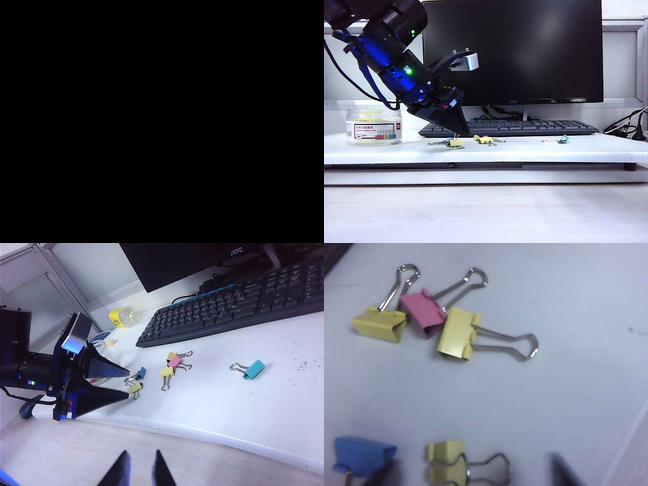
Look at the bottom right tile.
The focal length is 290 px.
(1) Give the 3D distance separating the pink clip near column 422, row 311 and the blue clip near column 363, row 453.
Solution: 7.3 cm
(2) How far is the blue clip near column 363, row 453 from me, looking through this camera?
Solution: 13.0 cm
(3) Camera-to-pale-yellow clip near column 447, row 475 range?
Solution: 12.4 cm
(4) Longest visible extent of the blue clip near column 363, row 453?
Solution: 2.4 cm
